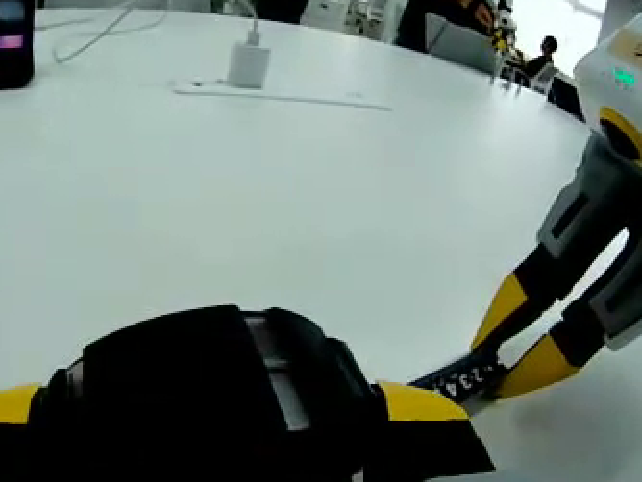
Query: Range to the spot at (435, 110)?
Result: The spot at (435, 110) sits about 648 mm away.
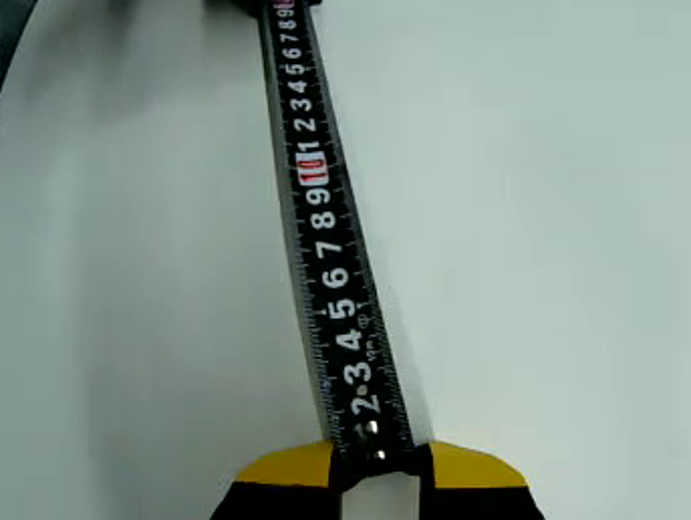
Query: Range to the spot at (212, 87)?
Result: The spot at (212, 87) sits about 170 mm away.
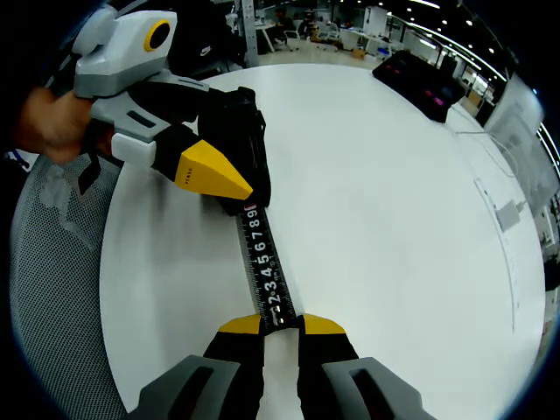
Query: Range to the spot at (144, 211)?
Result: The spot at (144, 211) sits about 171 mm away.
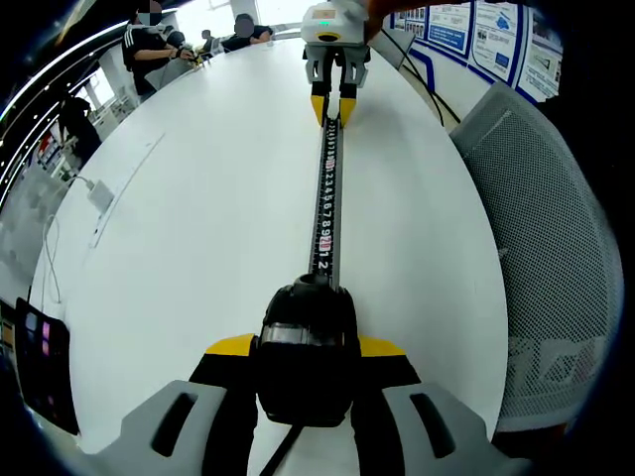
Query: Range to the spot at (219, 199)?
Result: The spot at (219, 199) sits about 230 mm away.
